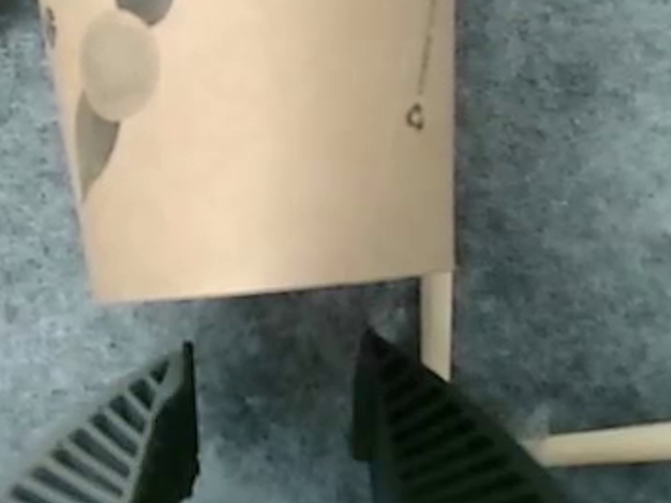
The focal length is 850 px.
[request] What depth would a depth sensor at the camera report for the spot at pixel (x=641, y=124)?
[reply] Roughly 13.1 centimetres
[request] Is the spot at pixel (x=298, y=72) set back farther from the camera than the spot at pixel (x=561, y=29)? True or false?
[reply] False
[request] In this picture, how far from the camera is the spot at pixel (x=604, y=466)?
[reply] Roughly 12.8 centimetres
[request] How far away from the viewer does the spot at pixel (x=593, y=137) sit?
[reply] Roughly 13.1 centimetres
